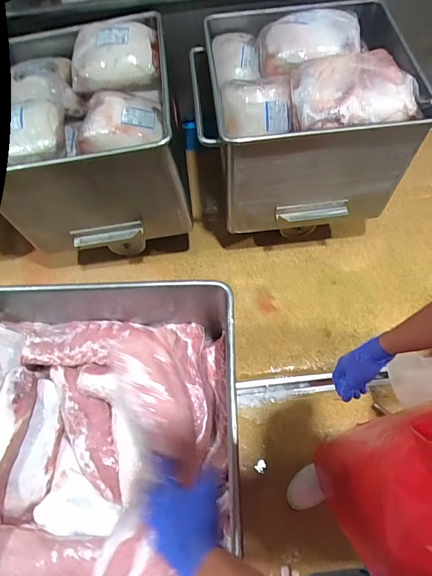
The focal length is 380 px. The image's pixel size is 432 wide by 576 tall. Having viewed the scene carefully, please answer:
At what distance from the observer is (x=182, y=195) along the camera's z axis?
129.1 cm

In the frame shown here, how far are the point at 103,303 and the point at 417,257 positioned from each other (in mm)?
1327

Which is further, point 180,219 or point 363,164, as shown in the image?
point 180,219

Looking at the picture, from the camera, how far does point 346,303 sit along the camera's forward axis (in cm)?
153.7

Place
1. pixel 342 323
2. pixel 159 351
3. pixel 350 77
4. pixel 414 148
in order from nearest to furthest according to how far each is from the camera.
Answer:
pixel 159 351 < pixel 350 77 < pixel 414 148 < pixel 342 323

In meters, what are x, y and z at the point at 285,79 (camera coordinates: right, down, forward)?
(0.218, -0.655, 1.190)

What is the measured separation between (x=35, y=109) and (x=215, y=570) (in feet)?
3.971

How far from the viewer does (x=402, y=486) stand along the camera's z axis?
1.595 feet

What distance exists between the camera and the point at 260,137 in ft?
3.521

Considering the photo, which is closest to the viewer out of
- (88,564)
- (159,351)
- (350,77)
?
(159,351)

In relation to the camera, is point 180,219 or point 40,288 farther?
point 180,219

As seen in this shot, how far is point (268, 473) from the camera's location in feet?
4.177

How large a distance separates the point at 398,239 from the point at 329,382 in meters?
0.725

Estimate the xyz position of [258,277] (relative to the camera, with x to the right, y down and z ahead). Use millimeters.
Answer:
(178, -45, 1596)

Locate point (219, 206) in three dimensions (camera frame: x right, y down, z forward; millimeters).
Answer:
(19, -442, 2048)

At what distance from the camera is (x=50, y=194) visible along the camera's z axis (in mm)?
1228

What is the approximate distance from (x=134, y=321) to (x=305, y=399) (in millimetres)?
692

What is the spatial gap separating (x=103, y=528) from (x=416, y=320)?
0.784 meters

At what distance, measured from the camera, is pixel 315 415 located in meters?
1.334

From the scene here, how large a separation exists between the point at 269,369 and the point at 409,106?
94.6 cm

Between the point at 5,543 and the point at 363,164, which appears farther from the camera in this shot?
the point at 363,164

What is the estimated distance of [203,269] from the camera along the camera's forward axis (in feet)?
5.268

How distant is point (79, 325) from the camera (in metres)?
1.004
